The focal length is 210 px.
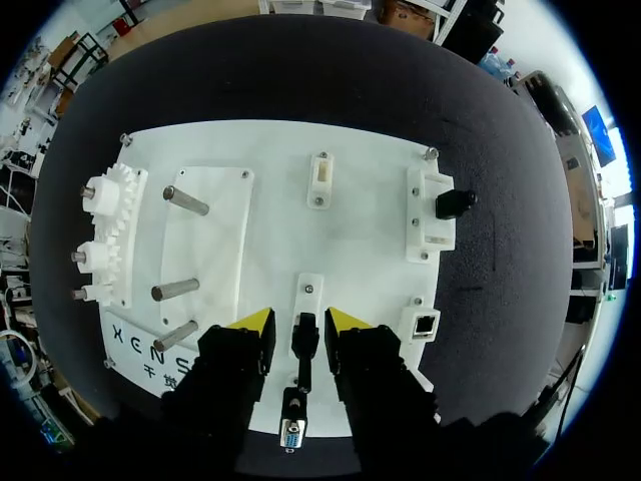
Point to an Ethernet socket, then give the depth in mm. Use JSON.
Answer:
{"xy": [425, 323], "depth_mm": 112}

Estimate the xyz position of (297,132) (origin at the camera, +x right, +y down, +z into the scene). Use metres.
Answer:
(-0.007, -0.073, 0.140)

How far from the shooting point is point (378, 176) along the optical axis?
0.453 feet

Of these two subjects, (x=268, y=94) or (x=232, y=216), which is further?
(x=268, y=94)

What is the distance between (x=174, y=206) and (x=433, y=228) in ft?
0.568

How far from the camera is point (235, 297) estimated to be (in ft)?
0.413

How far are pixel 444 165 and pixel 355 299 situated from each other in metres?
0.135

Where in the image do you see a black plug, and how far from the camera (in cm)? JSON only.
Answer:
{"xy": [302, 338], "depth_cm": 9.0}

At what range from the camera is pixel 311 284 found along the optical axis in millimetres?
130

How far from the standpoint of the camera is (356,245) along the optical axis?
0.134 metres

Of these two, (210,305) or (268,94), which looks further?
(268,94)

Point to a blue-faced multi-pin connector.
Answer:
[292,432]

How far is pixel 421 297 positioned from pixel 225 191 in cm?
15.1

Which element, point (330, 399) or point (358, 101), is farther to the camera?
point (358, 101)

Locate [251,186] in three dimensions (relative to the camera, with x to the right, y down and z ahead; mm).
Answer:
(-37, -31, 132)

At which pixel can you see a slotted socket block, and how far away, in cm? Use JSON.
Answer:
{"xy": [323, 178], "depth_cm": 12.6}

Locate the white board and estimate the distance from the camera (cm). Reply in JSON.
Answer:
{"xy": [361, 250], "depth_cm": 13.3}

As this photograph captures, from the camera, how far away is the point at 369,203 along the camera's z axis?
0.447 ft

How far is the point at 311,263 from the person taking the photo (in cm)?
13.2

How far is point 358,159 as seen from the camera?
0.139 metres

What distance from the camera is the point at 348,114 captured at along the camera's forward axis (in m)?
0.151

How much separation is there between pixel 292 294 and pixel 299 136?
0.353ft
